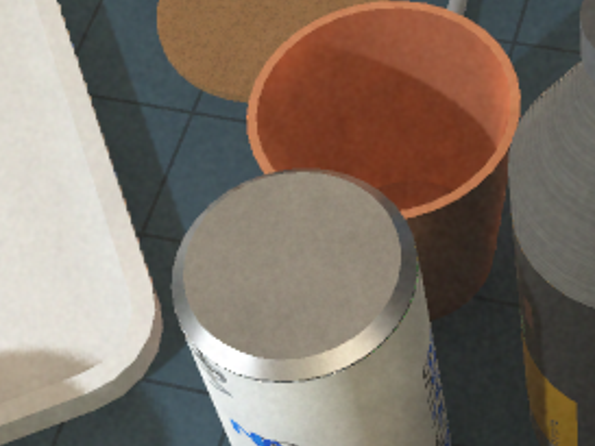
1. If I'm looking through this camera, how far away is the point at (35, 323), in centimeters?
59.2 cm.
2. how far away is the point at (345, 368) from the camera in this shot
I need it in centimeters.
43.3 cm.
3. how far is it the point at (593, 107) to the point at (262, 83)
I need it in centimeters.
15.5 cm.
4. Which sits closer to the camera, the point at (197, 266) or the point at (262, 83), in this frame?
The point at (197, 266).
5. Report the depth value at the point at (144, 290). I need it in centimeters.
58.1 cm.
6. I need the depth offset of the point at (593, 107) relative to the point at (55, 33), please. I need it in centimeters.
-25.2 cm.
